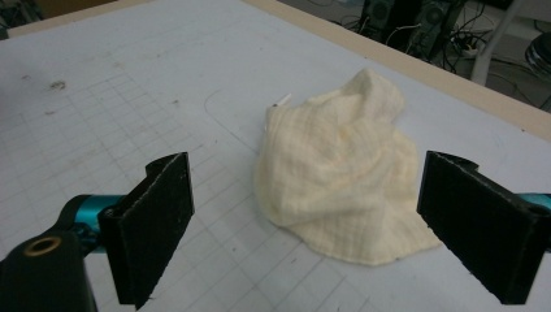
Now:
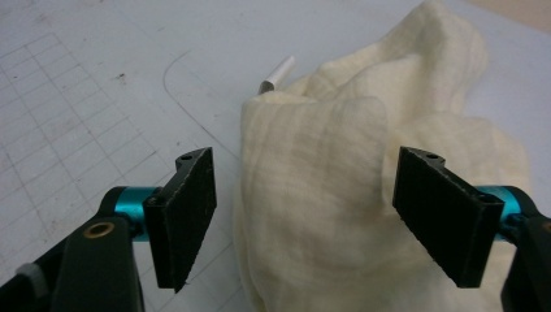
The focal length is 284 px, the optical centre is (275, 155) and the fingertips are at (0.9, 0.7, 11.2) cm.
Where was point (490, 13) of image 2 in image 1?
[411, 79]
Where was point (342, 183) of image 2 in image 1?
[316, 142]
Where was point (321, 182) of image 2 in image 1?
[306, 140]
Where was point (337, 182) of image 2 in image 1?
[314, 141]
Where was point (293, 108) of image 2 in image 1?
[293, 108]
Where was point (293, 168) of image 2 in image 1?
[293, 134]
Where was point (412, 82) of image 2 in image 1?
[355, 106]
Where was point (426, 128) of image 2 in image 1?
[358, 123]
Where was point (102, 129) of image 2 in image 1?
[165, 131]
